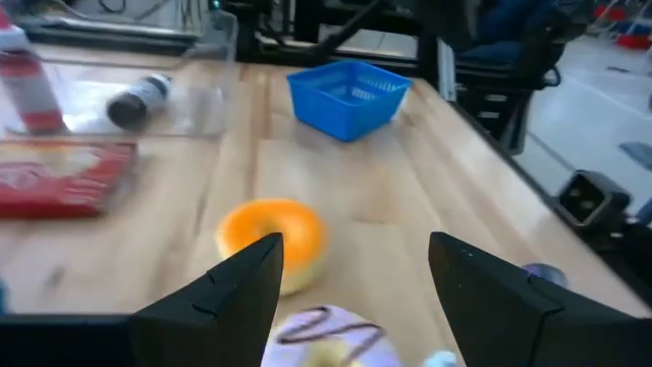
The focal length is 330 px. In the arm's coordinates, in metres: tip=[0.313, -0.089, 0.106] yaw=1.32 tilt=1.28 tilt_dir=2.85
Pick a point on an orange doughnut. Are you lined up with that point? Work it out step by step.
Orange doughnut: pixel (304, 232)
Spot straight below the gripper: below the image
Gap right in the image ≈ -0.016 m
Gap up in the image ≈ 0.099 m
Image right, in the arm's axes = (cos(yaw), sin(yaw)) = (cos(1.32), sin(1.32)) = (0.248, 0.969)
Image up, in the arm's axes = (-sin(yaw), cos(yaw)) = (-0.969, 0.248)
Move = gap right * image right + gap up * image up = -0.016 * (0.248, 0.969) + 0.099 * (-0.969, 0.248) = (-0.100, 0.009) m
Target = tip + move = (0.313, -0.089) + (-0.100, 0.009) = (0.213, -0.080) m
Distance to move = sqrt((-0.100)^2 + 0.009^2) = 0.100 m
Lined up (within 0.02 m)? 0.100 >= 0.02, so no
